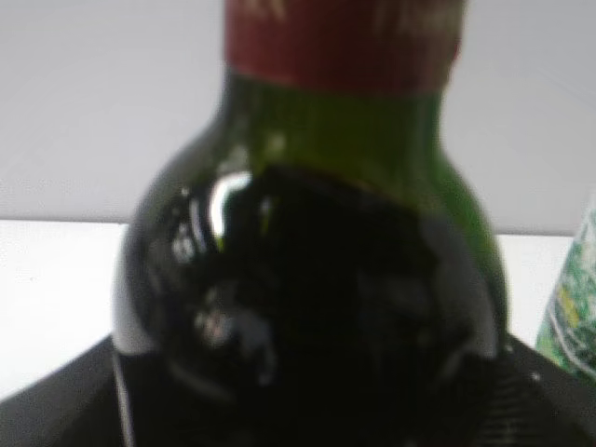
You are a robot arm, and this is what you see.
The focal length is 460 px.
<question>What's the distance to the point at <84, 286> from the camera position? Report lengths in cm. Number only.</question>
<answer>24</answer>
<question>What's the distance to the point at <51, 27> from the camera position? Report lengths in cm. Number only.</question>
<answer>29</answer>
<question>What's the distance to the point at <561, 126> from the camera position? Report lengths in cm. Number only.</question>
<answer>34</answer>
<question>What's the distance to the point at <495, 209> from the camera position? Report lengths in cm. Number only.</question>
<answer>37</answer>
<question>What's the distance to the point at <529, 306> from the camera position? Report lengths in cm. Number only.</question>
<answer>26</answer>
